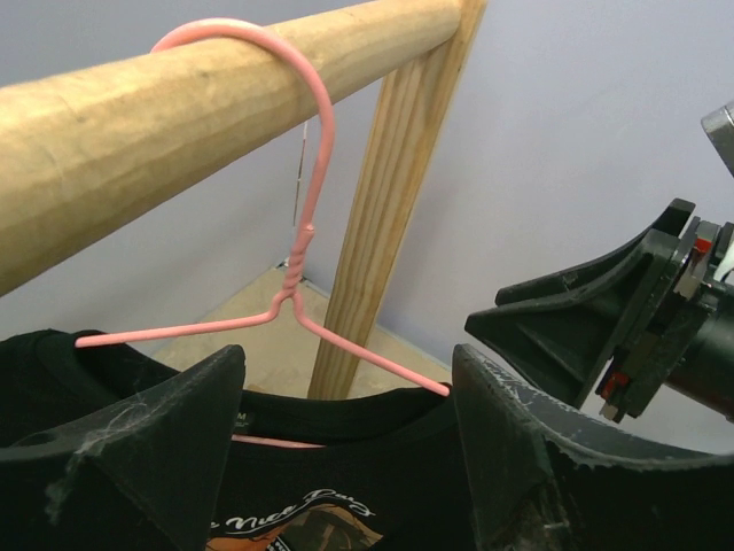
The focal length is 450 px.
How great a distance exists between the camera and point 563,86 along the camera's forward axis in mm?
531

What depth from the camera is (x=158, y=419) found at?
0.282 ft

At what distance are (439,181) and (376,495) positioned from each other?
489 mm

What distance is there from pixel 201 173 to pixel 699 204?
1.969 feet

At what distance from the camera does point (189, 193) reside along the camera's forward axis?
1.965 feet

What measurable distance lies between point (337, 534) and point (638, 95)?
21.98 inches

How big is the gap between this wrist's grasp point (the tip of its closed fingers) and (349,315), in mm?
275

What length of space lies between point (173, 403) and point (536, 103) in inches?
22.79

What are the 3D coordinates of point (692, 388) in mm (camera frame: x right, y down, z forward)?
(144, 49, 198)

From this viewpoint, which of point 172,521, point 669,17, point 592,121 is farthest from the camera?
point 592,121

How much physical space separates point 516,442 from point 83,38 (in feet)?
1.59

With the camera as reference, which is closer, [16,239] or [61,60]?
[16,239]

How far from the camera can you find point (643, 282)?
0.608 ft

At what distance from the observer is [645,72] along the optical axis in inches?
19.10

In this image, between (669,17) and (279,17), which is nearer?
(669,17)

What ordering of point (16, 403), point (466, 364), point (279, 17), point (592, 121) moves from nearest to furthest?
point (466, 364)
point (16, 403)
point (592, 121)
point (279, 17)

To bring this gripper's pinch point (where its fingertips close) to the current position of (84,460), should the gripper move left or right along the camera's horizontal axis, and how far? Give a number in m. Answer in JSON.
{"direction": "left", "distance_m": 0.033}

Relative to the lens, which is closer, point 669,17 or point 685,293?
point 685,293

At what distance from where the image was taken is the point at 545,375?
0.24m

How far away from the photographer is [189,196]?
23.70 inches

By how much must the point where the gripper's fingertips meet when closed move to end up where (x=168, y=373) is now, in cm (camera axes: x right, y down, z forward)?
(-9.4, 2.2, 7.3)

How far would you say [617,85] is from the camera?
504 millimetres

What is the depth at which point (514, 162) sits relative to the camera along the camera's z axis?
605 millimetres

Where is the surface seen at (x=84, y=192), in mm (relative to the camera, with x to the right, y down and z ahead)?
(-46, -14, 71)

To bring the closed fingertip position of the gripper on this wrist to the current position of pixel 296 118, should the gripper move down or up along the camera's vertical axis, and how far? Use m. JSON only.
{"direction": "up", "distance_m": 0.070}

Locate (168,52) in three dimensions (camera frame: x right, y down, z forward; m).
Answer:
(-0.044, -0.048, 0.094)

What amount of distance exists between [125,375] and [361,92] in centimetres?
57.5
